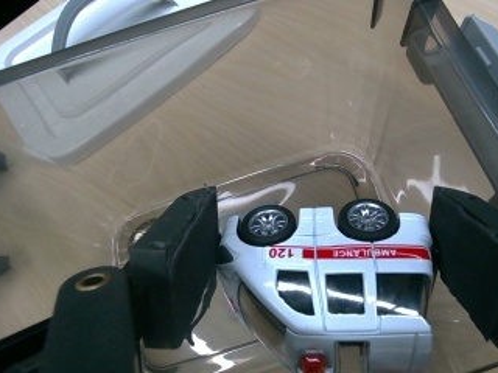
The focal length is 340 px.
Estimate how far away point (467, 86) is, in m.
0.116
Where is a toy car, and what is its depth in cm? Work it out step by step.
Position in the image: (329, 282)
Opposite edges: (225, 287), (432, 284)
Apparent size = sqrt((432 - 225)**2 + (287 - 284)**2) = 207 px
True size ~ 5.4 cm
Depth = focal length * true size / apparent size = 340 * 5.4 / 207 = 8.9 cm
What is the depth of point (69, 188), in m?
0.272
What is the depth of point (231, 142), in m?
0.267
